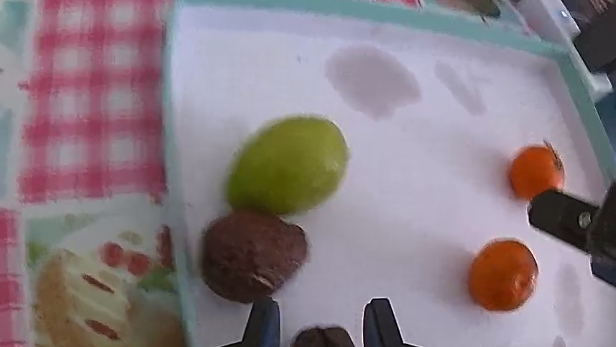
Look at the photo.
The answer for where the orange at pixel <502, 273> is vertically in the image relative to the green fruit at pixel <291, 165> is down.
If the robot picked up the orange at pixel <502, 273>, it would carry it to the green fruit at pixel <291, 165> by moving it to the left in the frame.
